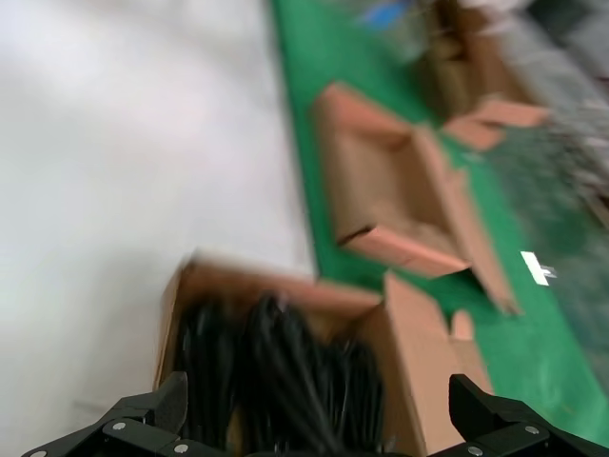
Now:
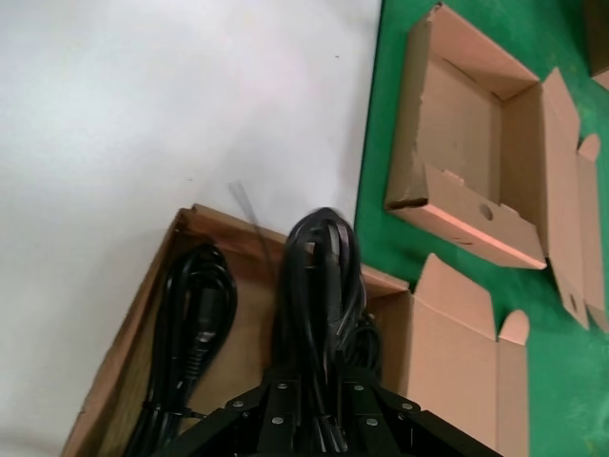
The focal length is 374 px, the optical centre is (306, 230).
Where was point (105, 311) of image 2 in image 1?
[114, 388]
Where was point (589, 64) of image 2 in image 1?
[436, 120]
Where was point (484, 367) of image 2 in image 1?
[453, 362]
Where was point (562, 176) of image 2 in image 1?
[452, 199]
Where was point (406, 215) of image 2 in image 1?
[356, 245]
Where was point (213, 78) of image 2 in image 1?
[166, 155]
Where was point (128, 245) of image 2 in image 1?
[124, 316]
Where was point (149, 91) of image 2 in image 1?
[112, 171]
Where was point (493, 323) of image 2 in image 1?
[445, 325]
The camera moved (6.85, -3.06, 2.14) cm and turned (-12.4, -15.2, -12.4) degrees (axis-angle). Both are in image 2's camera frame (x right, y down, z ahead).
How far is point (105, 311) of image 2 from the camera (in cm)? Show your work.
Same point in image 1: (114, 388)
Lens distortion: small
Corrected for the turn = (114, 388) rotated by (12.4, 15.2, 12.4) degrees = (216, 262)
Parallax in x = 216 - 105 = 111 px
Pixels from centre = 216 - 306 = -90 px
Depth = (focal length * move right - pixels from centre * move ahead) / parallax = (374 * 6.85 - (-90) * 2.14) / 111 = (2561.9 - (-192.6)) / 111 = 2754.5 / 111 = 24.8 cm
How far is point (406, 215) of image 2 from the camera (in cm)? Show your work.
Same point in image 1: (356, 245)
Lens distortion: small
Corrected for the turn = (356, 245) rotated by (12.4, 15.2, 12.4) degrees = (468, 184)
Parallax in x = 468 - 406 = 62 px
Pixels from centre = 468 - 306 = 162 px
Depth = (focal length * move right - pixels from centre * move ahead) / parallax = (374 * 6.85 - 162 * 2.14) / 62 = (2561.9 - 346.68) / 62 = 2215.22 / 62 = 35.7 cm
